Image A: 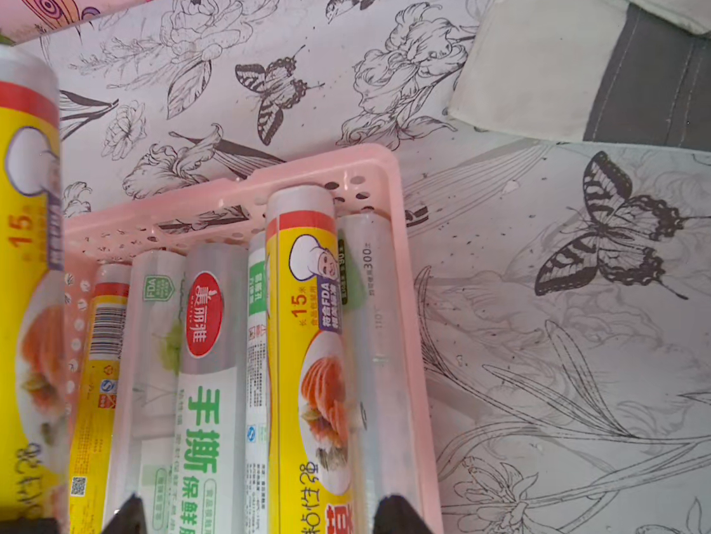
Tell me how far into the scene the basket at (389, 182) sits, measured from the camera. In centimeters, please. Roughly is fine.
About 23 centimetres
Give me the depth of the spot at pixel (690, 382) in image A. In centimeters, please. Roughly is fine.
About 25 centimetres
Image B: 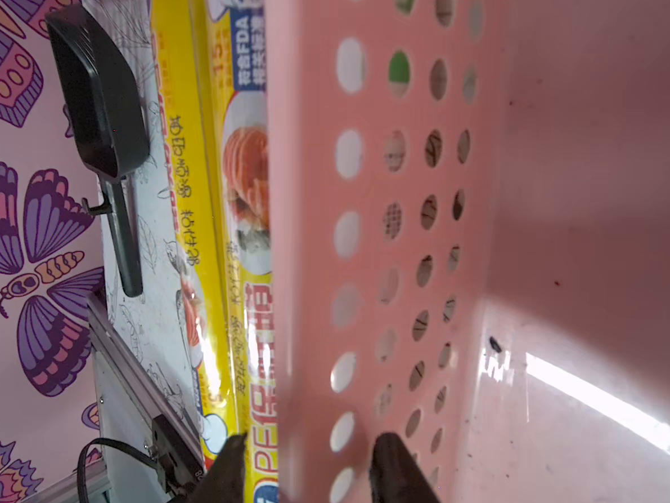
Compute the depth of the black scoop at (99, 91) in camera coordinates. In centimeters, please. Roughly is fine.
About 26 centimetres
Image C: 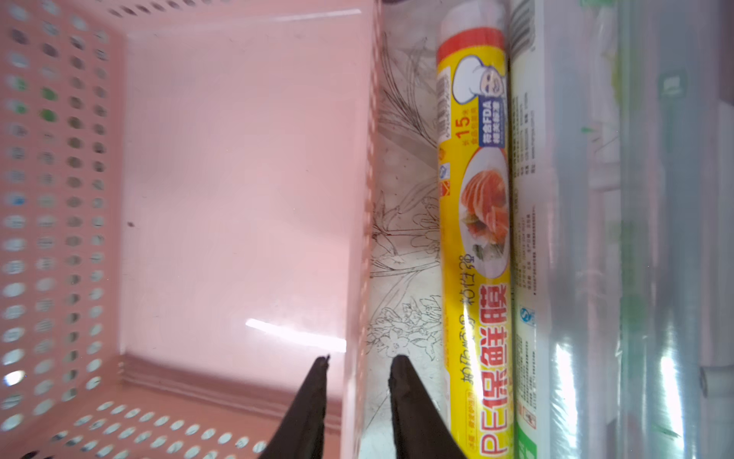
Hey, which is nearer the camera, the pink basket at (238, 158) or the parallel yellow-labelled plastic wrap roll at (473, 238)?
The parallel yellow-labelled plastic wrap roll
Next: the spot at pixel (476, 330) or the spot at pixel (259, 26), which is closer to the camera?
The spot at pixel (476, 330)
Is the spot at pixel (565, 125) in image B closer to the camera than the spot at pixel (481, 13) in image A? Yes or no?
Yes
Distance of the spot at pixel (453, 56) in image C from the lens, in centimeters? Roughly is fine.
About 15 centimetres
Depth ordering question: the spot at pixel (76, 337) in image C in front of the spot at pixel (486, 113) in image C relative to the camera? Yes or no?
No
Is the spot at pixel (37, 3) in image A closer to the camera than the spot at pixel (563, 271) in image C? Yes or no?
No
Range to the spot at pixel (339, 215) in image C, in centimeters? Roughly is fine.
About 20 centimetres
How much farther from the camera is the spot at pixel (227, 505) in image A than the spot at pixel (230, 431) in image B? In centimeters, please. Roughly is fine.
7 centimetres
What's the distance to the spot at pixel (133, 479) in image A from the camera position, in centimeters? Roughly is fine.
About 23 centimetres
